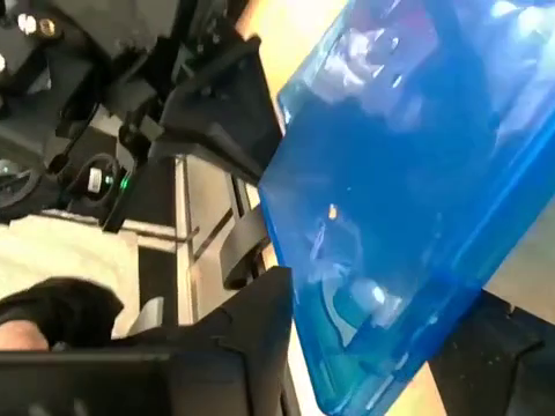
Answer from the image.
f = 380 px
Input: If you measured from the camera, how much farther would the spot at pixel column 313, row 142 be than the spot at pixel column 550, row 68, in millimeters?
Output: 81 mm.
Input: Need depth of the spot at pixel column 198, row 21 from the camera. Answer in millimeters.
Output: 176 mm.
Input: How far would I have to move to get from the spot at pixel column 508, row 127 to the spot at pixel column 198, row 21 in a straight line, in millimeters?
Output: 152 mm.
